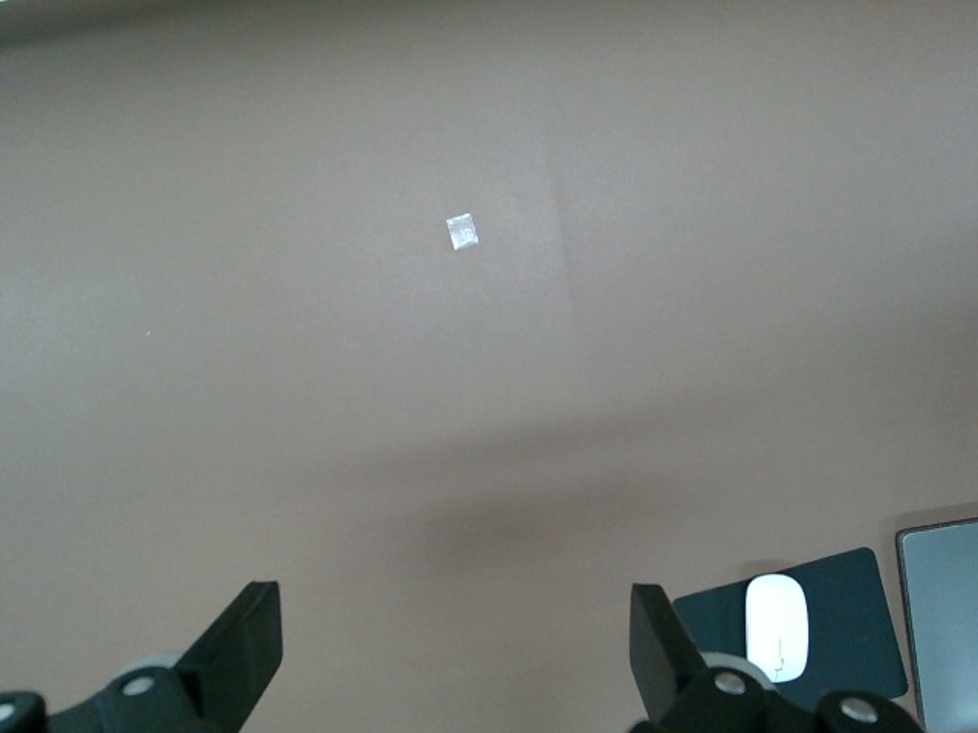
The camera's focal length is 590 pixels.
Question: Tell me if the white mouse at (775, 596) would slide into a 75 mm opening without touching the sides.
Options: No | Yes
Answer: Yes

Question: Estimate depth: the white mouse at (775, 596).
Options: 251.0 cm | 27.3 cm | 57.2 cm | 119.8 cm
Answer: 57.2 cm

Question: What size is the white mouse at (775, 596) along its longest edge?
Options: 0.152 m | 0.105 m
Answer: 0.105 m

